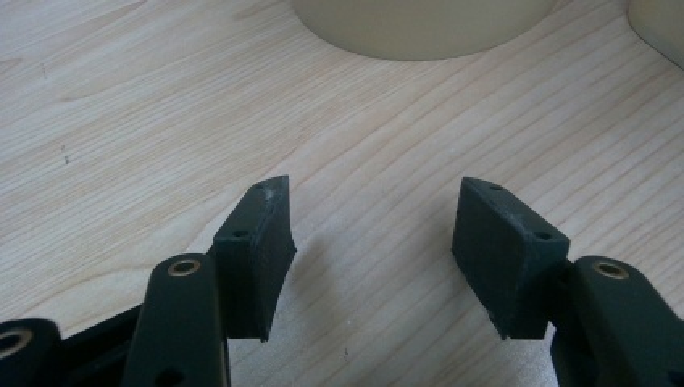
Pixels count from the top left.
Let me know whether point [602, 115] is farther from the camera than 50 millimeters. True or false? True
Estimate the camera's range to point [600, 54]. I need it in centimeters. 13.8 centimeters
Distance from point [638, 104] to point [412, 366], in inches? 4.8 inches
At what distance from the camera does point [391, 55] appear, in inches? 5.8 inches
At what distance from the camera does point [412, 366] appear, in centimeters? 9.6 centimeters
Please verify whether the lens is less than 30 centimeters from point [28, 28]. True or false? True
